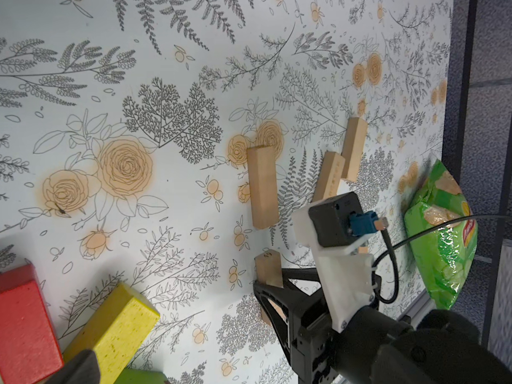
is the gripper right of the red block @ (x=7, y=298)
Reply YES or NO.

YES

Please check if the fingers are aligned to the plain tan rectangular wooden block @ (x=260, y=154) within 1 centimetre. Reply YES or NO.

NO

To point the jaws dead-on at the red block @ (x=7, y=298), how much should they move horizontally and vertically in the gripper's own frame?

Move the gripper 12.0 centimetres left and 2.4 centimetres down.

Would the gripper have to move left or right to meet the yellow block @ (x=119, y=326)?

For the yellow block @ (x=119, y=326), it's left.

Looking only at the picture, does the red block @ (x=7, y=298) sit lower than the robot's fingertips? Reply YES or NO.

NO.

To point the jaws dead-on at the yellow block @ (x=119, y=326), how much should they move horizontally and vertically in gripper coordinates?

Move 7.5 centimetres left and 6.9 centimetres down.

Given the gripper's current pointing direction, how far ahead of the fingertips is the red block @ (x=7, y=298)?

About 5.1 centimetres along the axis.

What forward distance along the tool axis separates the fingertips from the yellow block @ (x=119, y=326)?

Something like 7.2 centimetres.

